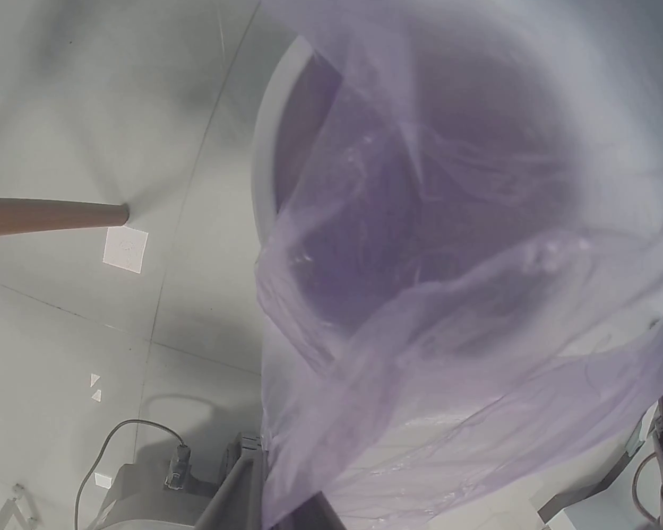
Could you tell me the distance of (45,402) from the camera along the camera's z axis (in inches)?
12.02

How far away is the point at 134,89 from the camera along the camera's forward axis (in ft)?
0.889

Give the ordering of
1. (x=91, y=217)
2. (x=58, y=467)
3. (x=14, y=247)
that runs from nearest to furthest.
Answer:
1. (x=91, y=217)
2. (x=14, y=247)
3. (x=58, y=467)

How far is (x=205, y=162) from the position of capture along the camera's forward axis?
31.9cm

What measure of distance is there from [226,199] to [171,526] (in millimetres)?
422

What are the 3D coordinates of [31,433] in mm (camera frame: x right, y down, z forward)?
(-659, 363, 300)

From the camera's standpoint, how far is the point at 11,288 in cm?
26.0

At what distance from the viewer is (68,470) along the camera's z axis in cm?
33.8

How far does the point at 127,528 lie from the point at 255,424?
0.270m

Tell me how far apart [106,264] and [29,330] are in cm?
22.5

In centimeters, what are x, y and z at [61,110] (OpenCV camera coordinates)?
(-35.0, -24.1, 24.3)

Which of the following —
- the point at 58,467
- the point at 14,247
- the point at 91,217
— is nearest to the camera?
the point at 91,217

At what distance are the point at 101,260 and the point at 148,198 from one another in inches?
4.64

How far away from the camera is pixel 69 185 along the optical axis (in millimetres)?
270

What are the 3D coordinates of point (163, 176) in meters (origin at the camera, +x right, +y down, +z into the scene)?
(-0.208, -0.123, 0.308)

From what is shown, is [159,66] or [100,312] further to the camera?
[100,312]

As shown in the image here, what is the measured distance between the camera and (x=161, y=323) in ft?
1.131

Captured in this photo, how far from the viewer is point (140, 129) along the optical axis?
0.286 m

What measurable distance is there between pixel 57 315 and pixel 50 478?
21.87 inches

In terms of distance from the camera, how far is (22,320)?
0.897 ft

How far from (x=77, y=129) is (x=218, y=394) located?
46.2 cm

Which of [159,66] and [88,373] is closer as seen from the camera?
[159,66]

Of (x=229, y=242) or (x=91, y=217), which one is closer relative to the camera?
(x=91, y=217)
